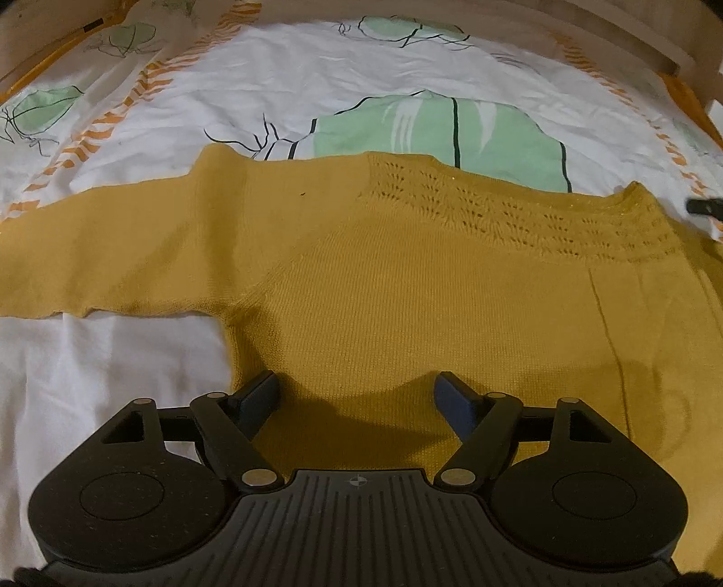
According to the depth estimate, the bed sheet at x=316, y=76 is 332 mm from the camera.
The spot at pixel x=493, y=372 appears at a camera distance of 141 mm.
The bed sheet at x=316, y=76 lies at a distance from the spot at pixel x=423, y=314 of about 335 mm.
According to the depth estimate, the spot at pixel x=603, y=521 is 39 mm from the camera.
